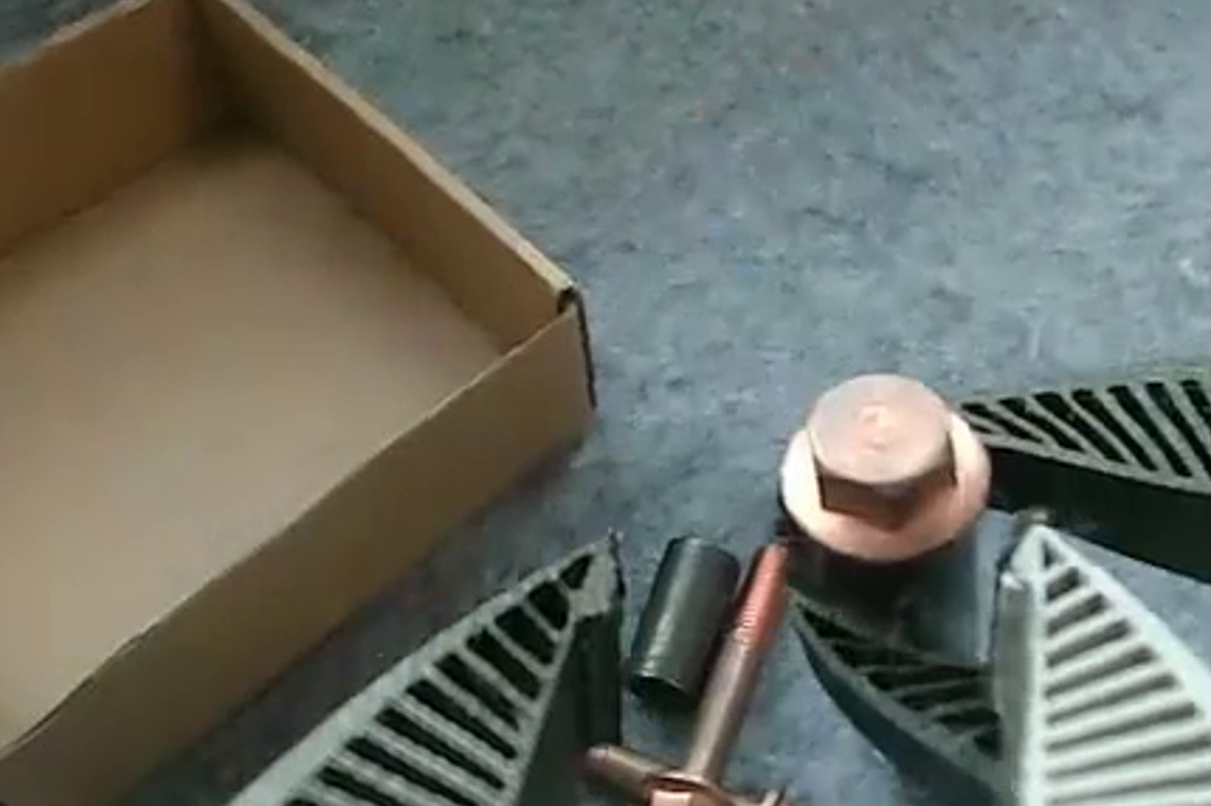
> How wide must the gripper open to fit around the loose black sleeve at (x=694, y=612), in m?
roughly 0.017m
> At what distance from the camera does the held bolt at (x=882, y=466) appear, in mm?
123mm, roughly.
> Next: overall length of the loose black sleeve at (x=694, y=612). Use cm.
3.7cm end to end.
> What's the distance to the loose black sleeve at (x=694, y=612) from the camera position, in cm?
Around 27.4cm.
